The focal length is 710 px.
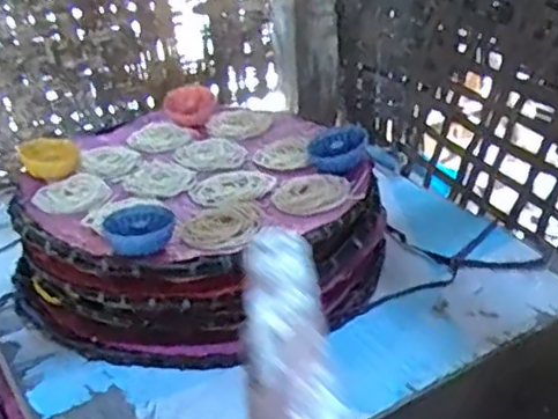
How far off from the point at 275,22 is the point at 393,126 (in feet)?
0.905

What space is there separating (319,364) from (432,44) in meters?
0.875

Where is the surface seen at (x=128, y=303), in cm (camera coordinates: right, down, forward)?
(-12.8, 8.0, 59.9)

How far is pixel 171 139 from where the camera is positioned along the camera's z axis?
797mm

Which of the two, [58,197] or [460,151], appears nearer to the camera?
[58,197]

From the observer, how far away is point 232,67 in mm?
1261

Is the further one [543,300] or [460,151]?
[460,151]

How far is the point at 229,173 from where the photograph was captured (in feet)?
2.365

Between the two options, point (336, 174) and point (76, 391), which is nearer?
point (76, 391)

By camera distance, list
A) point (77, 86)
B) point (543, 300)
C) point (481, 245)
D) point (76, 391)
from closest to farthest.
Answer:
point (76, 391)
point (543, 300)
point (481, 245)
point (77, 86)

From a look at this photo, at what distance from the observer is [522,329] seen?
0.635m

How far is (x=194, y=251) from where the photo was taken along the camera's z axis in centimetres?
58.5

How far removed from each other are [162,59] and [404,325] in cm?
70.9

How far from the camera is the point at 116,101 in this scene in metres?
1.172

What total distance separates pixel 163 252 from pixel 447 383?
0.856 ft

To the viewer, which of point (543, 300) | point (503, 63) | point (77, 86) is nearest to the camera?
point (543, 300)

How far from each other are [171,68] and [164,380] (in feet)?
2.262

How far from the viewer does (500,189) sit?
116.6cm

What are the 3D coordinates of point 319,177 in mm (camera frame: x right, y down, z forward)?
(39, -31, 688)

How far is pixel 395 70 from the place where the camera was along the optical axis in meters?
1.184

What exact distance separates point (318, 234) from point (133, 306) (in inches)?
6.67

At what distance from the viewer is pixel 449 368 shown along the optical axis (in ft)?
1.971

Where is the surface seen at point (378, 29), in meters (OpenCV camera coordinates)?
(0.166, -0.300, 1.189)
